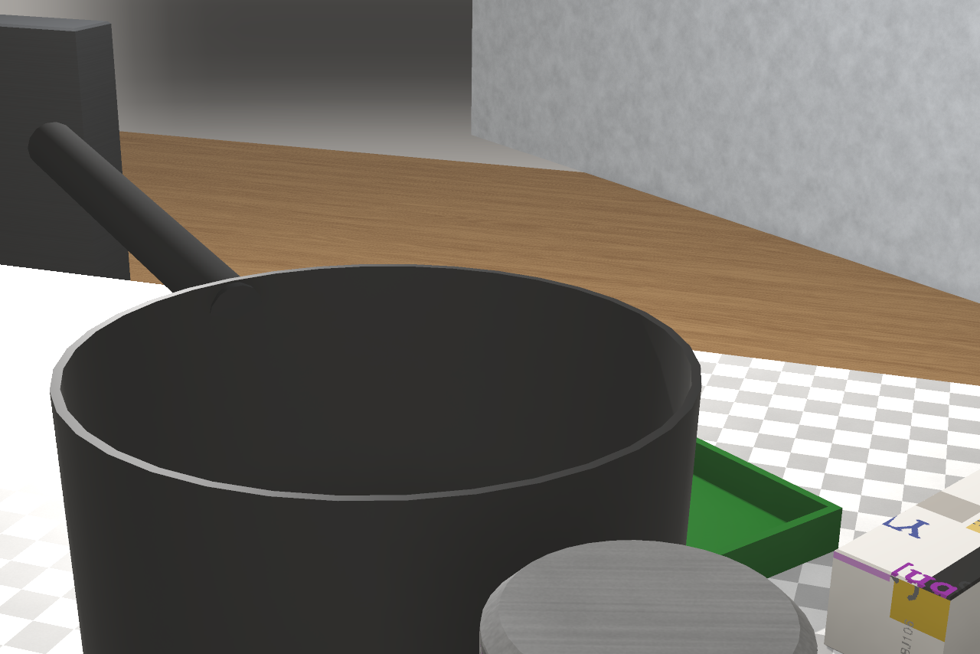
Which is the more distant of the surface at (511, 265) and the pot @ (345, 425)?
The surface at (511, 265) is the farther one.
What's the camera's distance to the surface at (820, 112)? Roughly is fine.
167 inches, roughly.
Does the surface at (546, 47) lie farther from the camera than the surface at (151, 419)?
Yep
Estimate the distance between the camera and the surface at (583, 371). Roughly is fine.
Looks like 20 inches.
Relative to the camera, is the surface at (166, 399) farther off than the surface at (737, 581)?
Yep
